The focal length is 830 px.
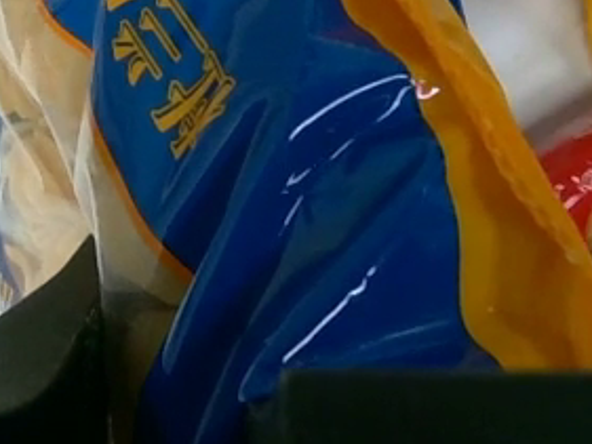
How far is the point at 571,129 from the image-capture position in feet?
1.01

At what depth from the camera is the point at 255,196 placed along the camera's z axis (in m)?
0.08

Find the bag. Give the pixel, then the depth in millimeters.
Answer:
(253, 95), 89 millimeters

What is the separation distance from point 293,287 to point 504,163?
0.083 ft

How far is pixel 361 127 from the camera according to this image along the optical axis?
86mm

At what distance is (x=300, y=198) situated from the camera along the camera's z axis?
0.276 ft

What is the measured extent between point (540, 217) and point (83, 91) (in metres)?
0.06

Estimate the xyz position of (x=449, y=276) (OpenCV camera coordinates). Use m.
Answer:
(0.015, 0.005, 0.082)

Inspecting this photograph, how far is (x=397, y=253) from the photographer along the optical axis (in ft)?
0.27

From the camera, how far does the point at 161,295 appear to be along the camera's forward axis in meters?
0.09

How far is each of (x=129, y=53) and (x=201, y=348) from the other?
0.129 feet

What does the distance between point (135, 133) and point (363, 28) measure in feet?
0.10

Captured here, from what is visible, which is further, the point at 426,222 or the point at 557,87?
the point at 557,87

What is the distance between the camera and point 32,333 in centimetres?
8.7

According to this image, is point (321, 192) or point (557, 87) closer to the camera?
point (321, 192)

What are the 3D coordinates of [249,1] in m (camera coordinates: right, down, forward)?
(-0.005, -0.026, 0.095)

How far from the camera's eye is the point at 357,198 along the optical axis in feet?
0.27
